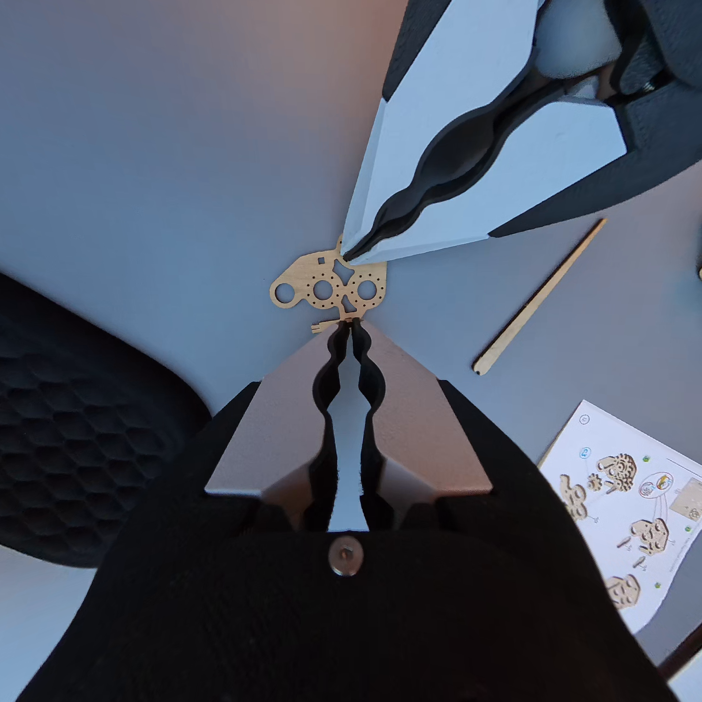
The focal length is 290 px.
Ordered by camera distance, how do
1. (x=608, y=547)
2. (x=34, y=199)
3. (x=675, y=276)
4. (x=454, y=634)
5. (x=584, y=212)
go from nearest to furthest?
(x=454, y=634)
(x=584, y=212)
(x=34, y=199)
(x=675, y=276)
(x=608, y=547)

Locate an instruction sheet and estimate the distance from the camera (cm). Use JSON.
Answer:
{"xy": [627, 512], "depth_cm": 20.1}

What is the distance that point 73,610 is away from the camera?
18.8 centimetres

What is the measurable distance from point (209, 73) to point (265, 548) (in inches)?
7.29

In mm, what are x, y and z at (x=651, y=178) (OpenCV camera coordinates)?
(87, -50, 85)

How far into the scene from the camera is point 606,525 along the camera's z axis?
7.91 inches

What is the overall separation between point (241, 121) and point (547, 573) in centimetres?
19.0

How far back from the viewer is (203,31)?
129mm

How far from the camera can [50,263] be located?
145mm

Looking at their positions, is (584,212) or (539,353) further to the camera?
(539,353)

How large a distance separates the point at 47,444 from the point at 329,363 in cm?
15.5

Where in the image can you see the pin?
[321,327]

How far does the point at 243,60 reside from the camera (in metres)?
0.132

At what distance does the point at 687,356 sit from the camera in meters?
0.181

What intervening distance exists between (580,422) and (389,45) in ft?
0.755

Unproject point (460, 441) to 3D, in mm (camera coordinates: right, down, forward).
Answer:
(28, 23, 75)

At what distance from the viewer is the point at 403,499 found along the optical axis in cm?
6.9

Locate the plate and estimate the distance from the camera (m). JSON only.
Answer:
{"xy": [304, 277], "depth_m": 0.154}

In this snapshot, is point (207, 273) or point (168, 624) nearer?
point (168, 624)

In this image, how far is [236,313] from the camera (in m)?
0.157
